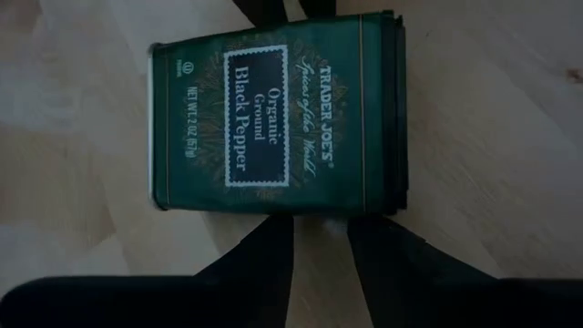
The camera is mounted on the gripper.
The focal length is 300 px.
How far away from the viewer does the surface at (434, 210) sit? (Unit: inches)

about 3.9 inches

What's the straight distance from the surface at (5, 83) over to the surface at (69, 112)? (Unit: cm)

about 6.0 centimeters

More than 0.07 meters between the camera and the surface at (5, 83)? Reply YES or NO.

YES

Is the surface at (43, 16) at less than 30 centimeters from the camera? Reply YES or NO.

YES

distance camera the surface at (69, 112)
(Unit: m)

about 0.155 meters

